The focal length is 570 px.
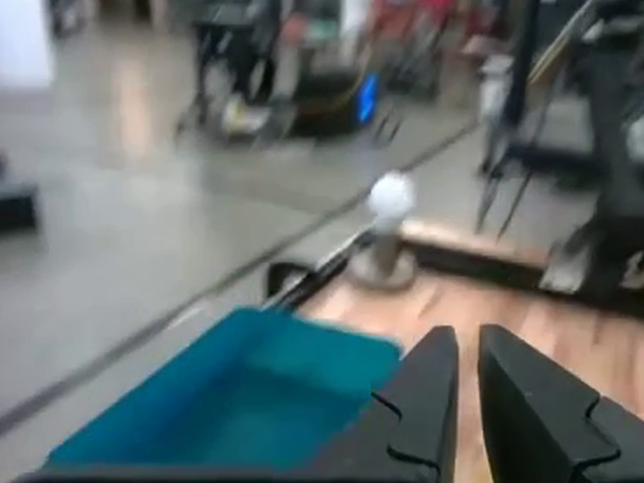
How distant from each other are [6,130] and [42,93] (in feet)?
2.865

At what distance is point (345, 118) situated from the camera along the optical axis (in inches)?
188.09

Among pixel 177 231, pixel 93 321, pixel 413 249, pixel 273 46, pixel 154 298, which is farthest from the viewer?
pixel 273 46

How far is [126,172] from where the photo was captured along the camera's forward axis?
3.960m

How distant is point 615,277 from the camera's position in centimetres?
73.7

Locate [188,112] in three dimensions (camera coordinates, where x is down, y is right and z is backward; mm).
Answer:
(-1086, -1100, -5043)

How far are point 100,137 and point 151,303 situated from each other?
2.397 meters

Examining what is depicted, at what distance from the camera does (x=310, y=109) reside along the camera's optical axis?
465.0 cm

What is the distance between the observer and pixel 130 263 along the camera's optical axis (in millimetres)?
2775

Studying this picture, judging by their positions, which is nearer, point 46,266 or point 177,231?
point 46,266

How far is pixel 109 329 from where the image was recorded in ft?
7.431

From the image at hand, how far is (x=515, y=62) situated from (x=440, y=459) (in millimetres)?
1216

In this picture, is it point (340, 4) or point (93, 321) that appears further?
point (340, 4)

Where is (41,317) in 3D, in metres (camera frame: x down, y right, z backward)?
(0.291, -1.052, -2.356)

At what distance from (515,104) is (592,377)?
0.730 m

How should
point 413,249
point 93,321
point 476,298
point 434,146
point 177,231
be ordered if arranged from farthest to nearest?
point 434,146
point 177,231
point 93,321
point 413,249
point 476,298

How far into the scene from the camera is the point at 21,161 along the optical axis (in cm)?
397.3

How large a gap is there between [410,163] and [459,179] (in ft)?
1.657

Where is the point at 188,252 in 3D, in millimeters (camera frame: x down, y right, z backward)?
(55, -626, -2869)

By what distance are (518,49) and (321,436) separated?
0.924 meters

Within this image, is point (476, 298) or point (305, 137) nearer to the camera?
point (476, 298)

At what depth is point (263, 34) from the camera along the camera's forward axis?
4.288 m

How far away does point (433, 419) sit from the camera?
6.7 cm
